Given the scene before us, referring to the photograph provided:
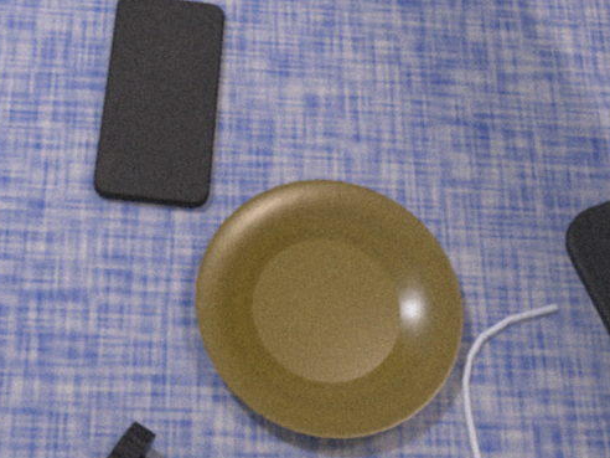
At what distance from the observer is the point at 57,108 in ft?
2.205

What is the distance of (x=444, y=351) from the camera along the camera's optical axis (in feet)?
2.099

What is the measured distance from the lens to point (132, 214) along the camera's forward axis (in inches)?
25.75

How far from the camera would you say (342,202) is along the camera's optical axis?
26.27 inches

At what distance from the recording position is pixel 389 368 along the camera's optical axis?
638 mm

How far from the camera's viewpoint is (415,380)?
0.632m

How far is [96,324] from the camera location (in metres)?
0.624

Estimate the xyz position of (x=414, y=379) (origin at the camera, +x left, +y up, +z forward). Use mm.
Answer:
(-62, -85, 632)

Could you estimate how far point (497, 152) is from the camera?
2.348 ft

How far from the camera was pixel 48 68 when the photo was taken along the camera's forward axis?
2.237 ft
